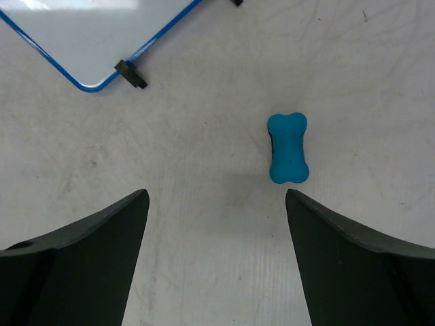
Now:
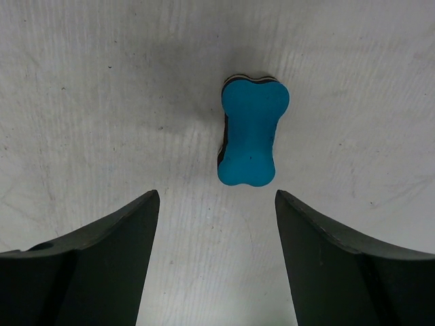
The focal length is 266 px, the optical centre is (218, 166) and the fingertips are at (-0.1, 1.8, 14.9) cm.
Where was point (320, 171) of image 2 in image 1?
[347, 177]
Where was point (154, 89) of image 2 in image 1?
[228, 132]
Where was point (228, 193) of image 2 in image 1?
[280, 202]
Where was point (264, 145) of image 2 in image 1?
[297, 150]
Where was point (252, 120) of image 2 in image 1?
[286, 134]
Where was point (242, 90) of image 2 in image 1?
[277, 118]
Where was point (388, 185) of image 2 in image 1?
[410, 186]
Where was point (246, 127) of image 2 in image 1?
[283, 139]
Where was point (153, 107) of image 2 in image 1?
[228, 142]
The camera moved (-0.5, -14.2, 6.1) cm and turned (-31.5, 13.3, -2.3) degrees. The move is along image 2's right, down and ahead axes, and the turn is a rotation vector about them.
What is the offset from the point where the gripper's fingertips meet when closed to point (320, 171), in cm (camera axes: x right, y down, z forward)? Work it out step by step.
Same point in image 1: (347, 177)
Lens distortion: small
Corrected for the turn = (347, 177) rotated by (31.5, -13.3, 2.3) degrees = (290, 28)
Disparity in y = 28 − 171 = -143 px
Pixels from centre = 28 − 166 = -138 px
Depth = (focal length × move down − pixels from centre × move ahead) ÷ disparity = (266 × (-14.2) − (-138) × 6.1) ÷ (-143) = (-3777.2 − (-841.8)) ÷ (-143) = -2935.4 ÷ (-143) = 20.5 cm
Right of the camera = (x − centre x) × depth ÷ focal length = (320 − 218) × 20.5 ÷ 266 = 7.9 cm
Down from the camera = (y − centre y) × depth ÷ focal length = (171 − 166) × 20.5 ÷ 266 = 0.4 cm
Offset = (right, down, depth) − fingertips = (7.9, 0.4, 20.5) − (-0.1, 1.8, 14.9) = (8.0, -1.4, 5.6) cm
Would the fingertips close on that exact spot? no
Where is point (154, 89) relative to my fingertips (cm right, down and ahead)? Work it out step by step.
Same point in image 1: (228, 132)
Lens distortion: small
Corrected for the turn = (228, 132) rotated by (31.5, -13.3, 2.3) degrees = (163, -52)
Disparity in y = -52 − 89 = -141 px
Pixels from centre = -52 − 166 = -218 px
Depth = (focal length × move down − pixels from centre × move ahead) ÷ disparity = (266 × (-14.2) − (-218) × 6.1) ÷ (-141) = (-3777.2 − (-1329.8)) ÷ (-141) = -2447.4 ÷ (-141) = 17.4 cm
Right of the camera = (x − centre x) × depth ÷ focal length = (154 − 218) × 17.4 ÷ 266 = -4.2 cm
Down from the camera = (y − centre y) × depth ÷ focal length = (89 − 166) × 17.4 ÷ 266 = -5.0 cm
Offset = (right, down, depth) − fingertips = (-4.2, -5.0, 17.4) − (-0.1, 1.8, 14.9) = (-4.1, -6.8, 2.5) cm
Would the fingertips close on that exact spot? no
